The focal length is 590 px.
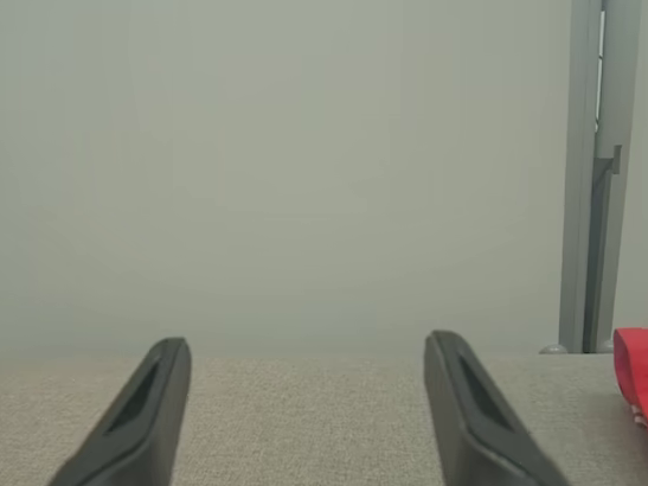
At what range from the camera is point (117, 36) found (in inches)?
31.60

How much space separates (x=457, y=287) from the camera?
80.5cm

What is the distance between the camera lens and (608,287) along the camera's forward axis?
77.6 centimetres

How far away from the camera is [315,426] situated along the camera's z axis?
42.6cm

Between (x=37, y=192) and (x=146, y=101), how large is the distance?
23.2 cm

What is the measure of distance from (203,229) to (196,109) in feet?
0.544

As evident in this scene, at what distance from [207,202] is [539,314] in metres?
0.486

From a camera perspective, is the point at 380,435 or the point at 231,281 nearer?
the point at 380,435

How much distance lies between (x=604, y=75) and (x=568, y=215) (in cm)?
17.1

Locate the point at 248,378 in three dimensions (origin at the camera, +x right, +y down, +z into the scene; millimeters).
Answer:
(-70, 125, 525)

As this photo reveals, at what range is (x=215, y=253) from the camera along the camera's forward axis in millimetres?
854

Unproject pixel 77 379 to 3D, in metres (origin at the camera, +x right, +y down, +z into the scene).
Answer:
(-0.235, 0.130, 0.535)

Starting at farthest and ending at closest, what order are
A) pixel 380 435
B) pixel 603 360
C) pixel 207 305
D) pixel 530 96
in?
1. pixel 207 305
2. pixel 530 96
3. pixel 603 360
4. pixel 380 435

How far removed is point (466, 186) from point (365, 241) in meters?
0.150

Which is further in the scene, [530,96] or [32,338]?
[32,338]

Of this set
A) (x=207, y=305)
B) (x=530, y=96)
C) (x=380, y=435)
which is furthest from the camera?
(x=207, y=305)

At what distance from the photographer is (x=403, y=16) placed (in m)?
0.749

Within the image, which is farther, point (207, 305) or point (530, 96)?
point (207, 305)

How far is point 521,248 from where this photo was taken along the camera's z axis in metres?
0.782

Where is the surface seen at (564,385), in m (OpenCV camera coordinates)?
(0.184, 0.110, 0.446)

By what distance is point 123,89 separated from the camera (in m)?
0.821

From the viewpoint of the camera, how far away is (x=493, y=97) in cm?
75.4

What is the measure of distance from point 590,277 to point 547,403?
1.352 ft
